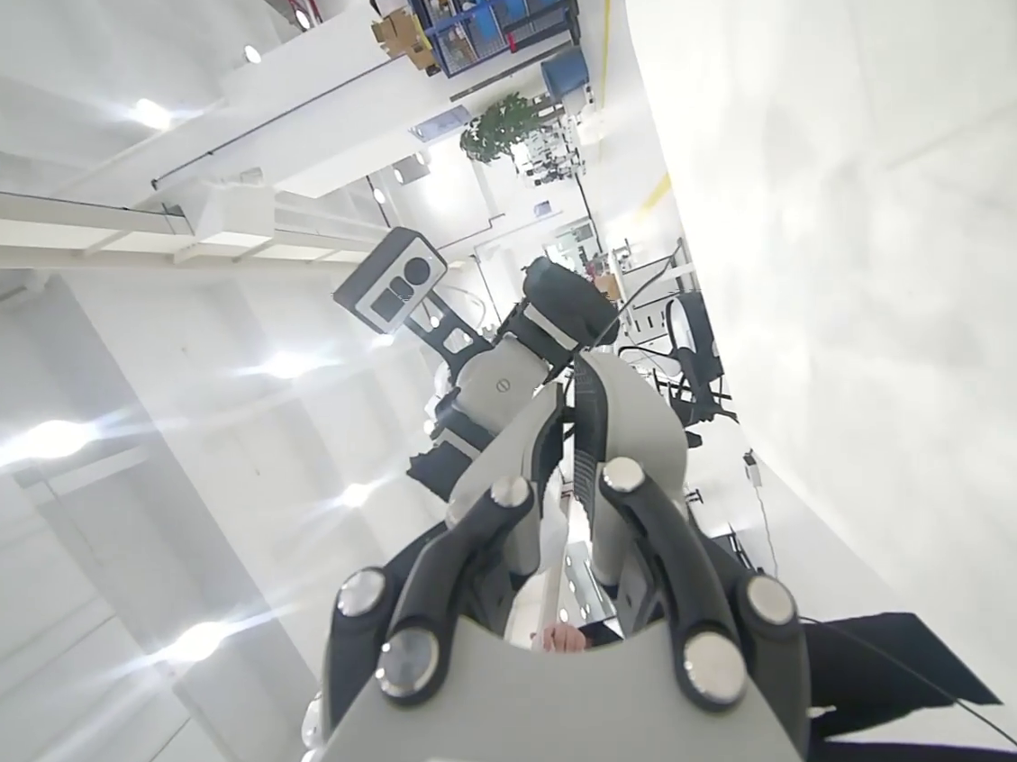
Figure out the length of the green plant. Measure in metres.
1.05 metres
